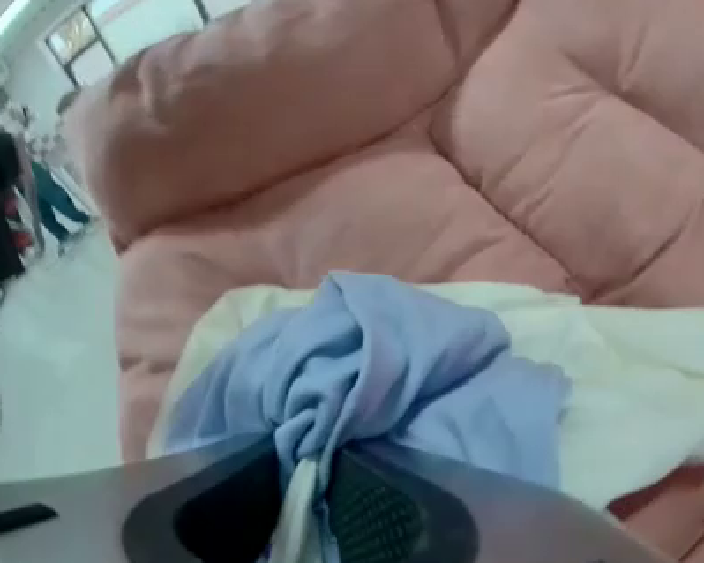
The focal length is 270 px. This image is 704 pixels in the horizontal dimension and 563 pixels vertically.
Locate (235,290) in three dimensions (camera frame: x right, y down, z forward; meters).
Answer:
(-0.092, 0.006, 0.198)

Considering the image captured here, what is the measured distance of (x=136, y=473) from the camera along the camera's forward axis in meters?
0.05

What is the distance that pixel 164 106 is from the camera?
6.75 inches

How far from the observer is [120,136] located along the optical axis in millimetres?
167

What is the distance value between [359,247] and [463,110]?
182 mm

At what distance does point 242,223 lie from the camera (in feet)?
0.76

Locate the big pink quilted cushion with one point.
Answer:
(618, 83)

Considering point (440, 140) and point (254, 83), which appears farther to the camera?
point (440, 140)

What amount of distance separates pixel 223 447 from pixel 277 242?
6.75 inches

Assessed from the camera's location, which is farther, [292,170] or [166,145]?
[292,170]

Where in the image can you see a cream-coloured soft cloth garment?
(653, 383)

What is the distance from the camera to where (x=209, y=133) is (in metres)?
0.20

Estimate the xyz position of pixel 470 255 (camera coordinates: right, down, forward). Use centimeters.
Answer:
(9.6, -2.2, 21.4)

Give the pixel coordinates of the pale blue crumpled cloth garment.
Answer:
(424,366)

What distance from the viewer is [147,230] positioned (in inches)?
8.62

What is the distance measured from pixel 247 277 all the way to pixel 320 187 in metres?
0.11

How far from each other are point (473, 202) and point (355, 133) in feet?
0.42

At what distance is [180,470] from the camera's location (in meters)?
0.06

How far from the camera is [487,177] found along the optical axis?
0.779ft

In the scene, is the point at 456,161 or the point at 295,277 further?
the point at 456,161
